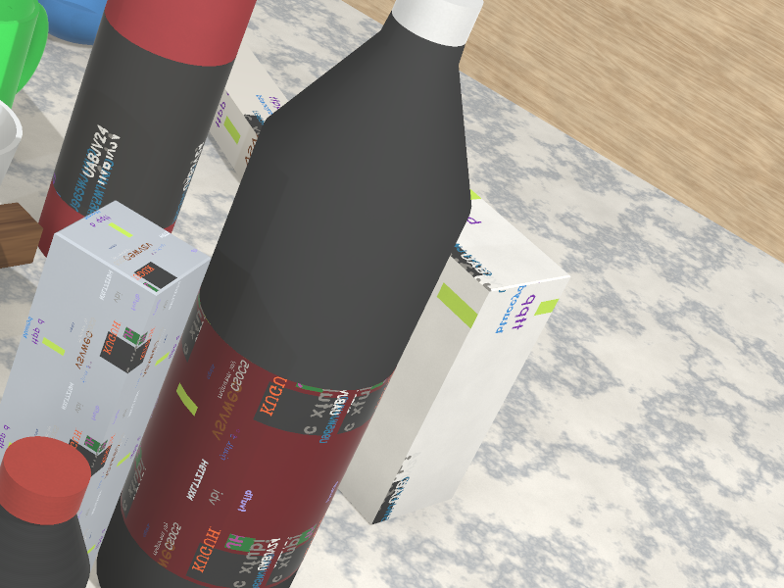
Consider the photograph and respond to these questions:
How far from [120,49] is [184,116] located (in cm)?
5.0

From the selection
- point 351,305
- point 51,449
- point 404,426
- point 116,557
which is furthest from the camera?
point 404,426

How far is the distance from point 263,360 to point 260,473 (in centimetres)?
5.4

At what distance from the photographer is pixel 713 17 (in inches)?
123.68

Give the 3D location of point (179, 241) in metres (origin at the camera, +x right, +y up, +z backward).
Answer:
(-0.079, 0.020, -0.550)

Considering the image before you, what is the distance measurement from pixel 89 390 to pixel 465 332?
0.736ft

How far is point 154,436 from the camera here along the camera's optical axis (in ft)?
2.055

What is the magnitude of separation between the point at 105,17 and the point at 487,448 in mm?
330

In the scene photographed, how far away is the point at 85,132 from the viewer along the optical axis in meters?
0.820

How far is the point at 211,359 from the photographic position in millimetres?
589

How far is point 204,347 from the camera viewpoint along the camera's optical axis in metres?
0.592

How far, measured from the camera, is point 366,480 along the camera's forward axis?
77.3cm

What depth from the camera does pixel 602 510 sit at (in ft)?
2.847

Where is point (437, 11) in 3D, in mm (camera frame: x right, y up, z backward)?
(16, 101, -528)

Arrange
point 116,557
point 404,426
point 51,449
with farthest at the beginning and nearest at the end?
point 404,426, point 116,557, point 51,449

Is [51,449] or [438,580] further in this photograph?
[438,580]

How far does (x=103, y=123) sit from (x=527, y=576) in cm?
33.7

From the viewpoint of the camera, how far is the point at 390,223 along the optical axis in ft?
1.780

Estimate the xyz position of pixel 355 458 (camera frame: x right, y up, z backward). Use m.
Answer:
(-0.019, -0.086, -0.776)

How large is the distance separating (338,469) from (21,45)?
15.16 inches

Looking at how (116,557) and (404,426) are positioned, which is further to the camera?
(404,426)

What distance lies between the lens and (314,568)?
2.397ft
